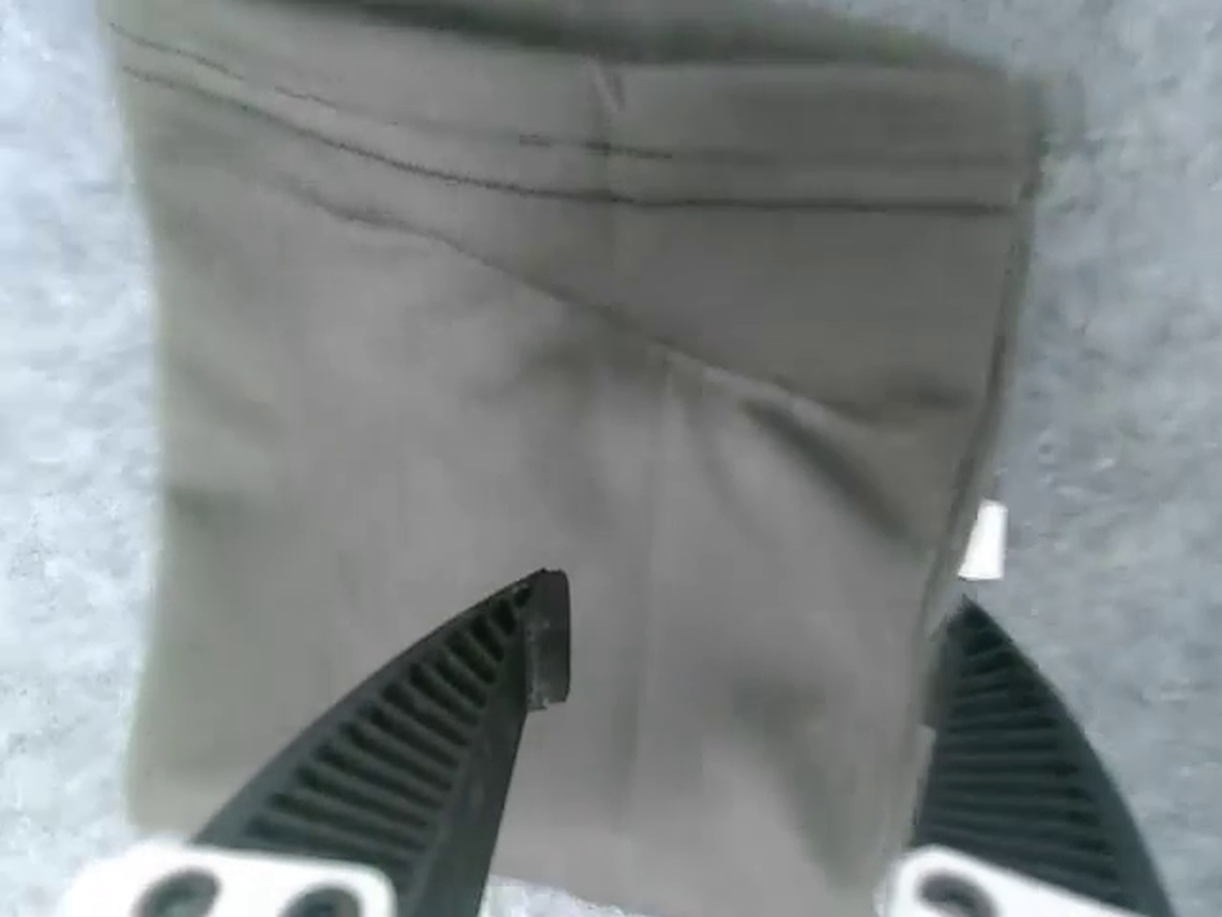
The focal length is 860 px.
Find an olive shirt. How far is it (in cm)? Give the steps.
Pixel: (575, 383)
Edge pixels: (163, 458), (988, 458)
Span in pixels = 988 - 163 = 825 px
True span: about 16.6 cm
Distance = focal length * true span / span in pixels = 860 * 16.6 / 825 = 17.3 cm
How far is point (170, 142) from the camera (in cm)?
17.2
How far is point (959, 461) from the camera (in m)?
0.15
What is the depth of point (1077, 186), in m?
0.15
